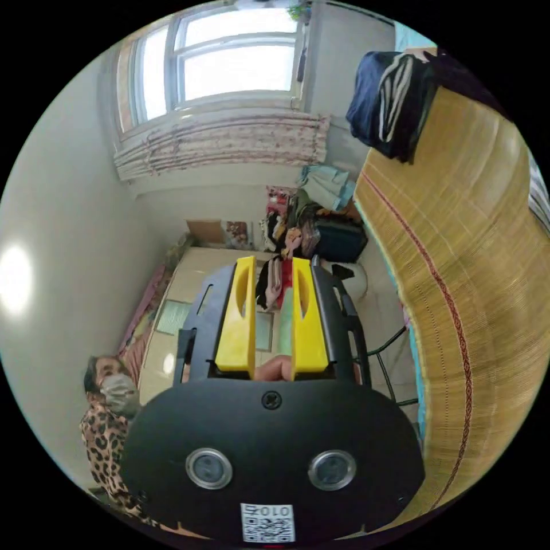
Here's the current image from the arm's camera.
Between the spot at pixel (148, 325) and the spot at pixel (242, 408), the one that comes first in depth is the spot at pixel (242, 408).
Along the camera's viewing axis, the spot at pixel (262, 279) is 1.85 meters out.
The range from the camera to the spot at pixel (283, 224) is 1.71 meters.
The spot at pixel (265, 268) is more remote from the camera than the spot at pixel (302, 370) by 1.85 meters.
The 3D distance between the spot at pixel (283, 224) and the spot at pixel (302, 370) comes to 1.78 meters.
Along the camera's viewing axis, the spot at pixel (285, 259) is 1.81 meters out.
